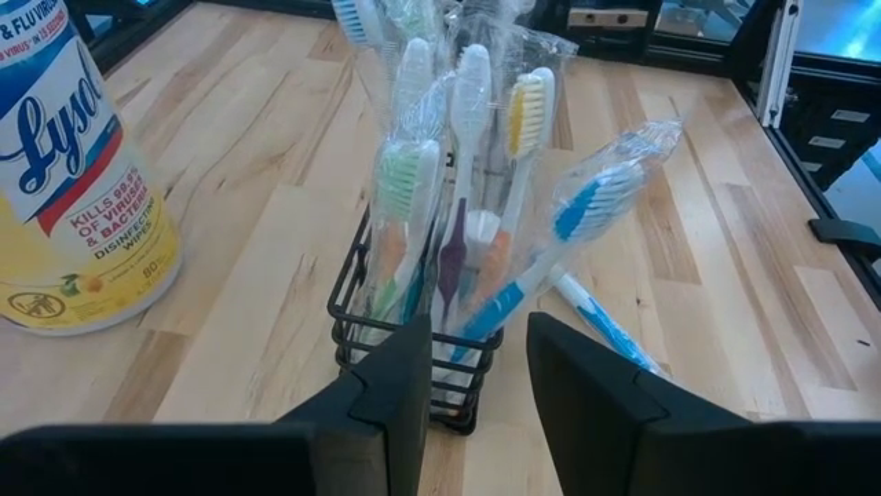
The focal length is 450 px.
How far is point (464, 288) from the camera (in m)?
0.187
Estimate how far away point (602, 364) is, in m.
0.076
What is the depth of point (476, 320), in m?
0.183
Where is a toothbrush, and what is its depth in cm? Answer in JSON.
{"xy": [470, 112], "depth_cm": 15.4}
